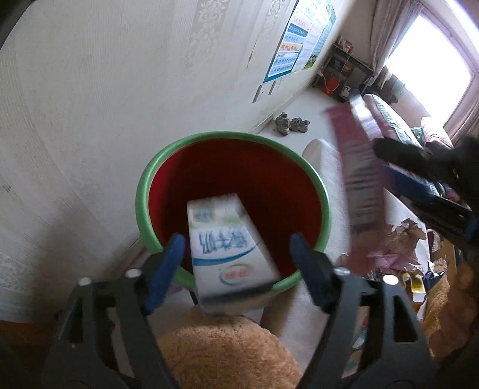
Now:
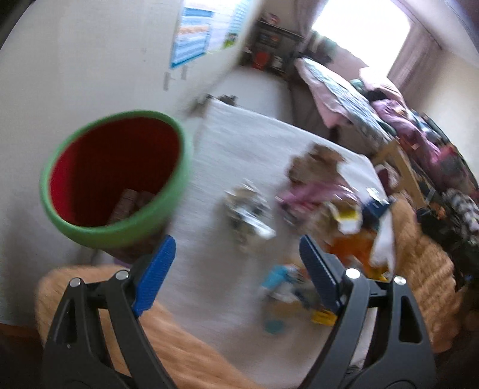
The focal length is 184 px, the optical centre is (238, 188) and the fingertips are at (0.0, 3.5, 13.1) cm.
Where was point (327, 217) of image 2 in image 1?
[406, 287]
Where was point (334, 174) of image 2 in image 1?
[413, 248]
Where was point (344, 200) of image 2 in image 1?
[417, 272]
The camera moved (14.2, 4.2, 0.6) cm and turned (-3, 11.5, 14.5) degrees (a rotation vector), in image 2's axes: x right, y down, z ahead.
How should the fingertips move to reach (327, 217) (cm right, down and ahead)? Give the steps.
In image 1: (406, 287)
Lens distortion: too large to triangulate
Depth: about 21.9 cm
Right of the camera: about 11.7 cm
Down from the camera: about 3.7 cm
Offset = (right, down, depth) - fingertips = (11.7, 3.7, 21.9) - (0.0, 3.5, 13.1) = (11.7, 0.2, 8.8) cm
Between the fingers? no
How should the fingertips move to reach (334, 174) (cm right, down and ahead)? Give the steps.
In image 1: (413, 248)
Lens distortion: too large to triangulate
Depth: about 28.5 cm
Right of the camera: about 16.6 cm
Down from the camera: about -2.4 cm
Offset = (right, down, depth) - fingertips = (16.6, -2.4, 28.5) - (0.0, 3.5, 13.1) = (16.6, -5.9, 15.4) cm
Between the fingers? no
